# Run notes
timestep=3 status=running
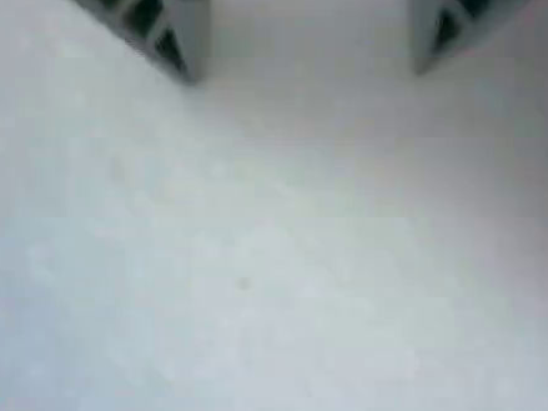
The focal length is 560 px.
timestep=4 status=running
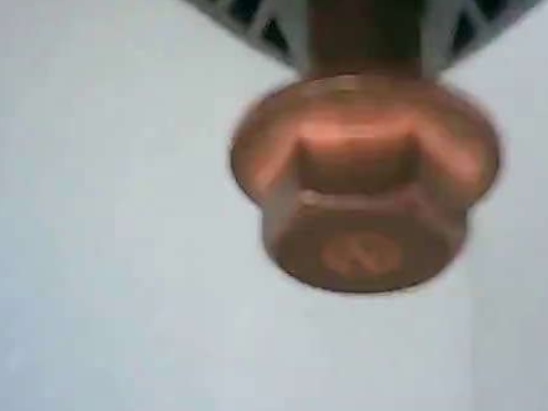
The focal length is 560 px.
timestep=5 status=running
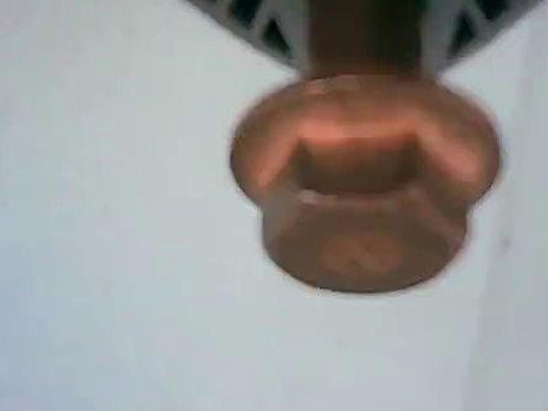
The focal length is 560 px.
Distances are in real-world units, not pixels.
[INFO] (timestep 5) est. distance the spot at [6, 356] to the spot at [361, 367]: 18.4 centimetres
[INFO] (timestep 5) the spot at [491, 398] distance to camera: 25.9 centimetres
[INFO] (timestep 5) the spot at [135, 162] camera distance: 29.9 centimetres
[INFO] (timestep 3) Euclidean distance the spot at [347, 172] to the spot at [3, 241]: 8.4 centimetres
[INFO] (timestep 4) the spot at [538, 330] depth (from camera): 26.4 centimetres
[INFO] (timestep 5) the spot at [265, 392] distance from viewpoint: 27.4 centimetres
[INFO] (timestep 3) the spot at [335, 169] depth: 13.5 centimetres
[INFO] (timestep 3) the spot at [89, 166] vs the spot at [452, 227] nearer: the spot at [89, 166]
